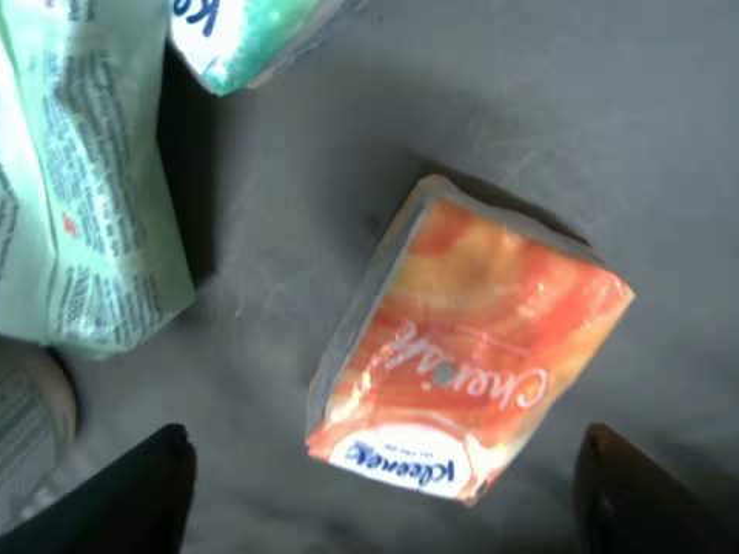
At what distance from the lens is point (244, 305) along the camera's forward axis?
145 mm

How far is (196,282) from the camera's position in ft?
0.468

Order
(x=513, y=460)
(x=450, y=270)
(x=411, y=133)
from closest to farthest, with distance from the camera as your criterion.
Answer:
1. (x=450, y=270)
2. (x=411, y=133)
3. (x=513, y=460)

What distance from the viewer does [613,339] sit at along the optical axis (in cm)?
14.3

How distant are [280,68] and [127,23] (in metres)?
0.039

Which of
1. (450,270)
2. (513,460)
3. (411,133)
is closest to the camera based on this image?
(450,270)

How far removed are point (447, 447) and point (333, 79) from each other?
9.1 cm

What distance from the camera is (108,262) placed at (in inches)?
4.20

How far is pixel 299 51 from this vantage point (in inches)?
4.46

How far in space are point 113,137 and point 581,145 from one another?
106 millimetres

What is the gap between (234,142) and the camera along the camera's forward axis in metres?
0.128

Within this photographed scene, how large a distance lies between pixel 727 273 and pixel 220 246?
0.137 metres

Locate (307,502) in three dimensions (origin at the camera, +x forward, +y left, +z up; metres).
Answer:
(0.171, 0.022, -0.078)

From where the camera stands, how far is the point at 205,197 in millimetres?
133

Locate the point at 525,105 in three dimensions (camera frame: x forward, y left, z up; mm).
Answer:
(121, -38, 42)

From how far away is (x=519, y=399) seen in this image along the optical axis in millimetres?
112

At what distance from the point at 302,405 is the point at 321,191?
0.224ft

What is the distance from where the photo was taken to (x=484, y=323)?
0.106 meters

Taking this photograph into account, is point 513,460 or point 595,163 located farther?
point 513,460

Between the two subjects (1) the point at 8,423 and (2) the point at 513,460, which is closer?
(1) the point at 8,423

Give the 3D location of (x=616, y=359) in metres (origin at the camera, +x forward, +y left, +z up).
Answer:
(0.145, -0.071, -0.024)

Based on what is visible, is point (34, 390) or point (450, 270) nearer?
point (450, 270)

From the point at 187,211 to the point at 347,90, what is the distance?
0.054m
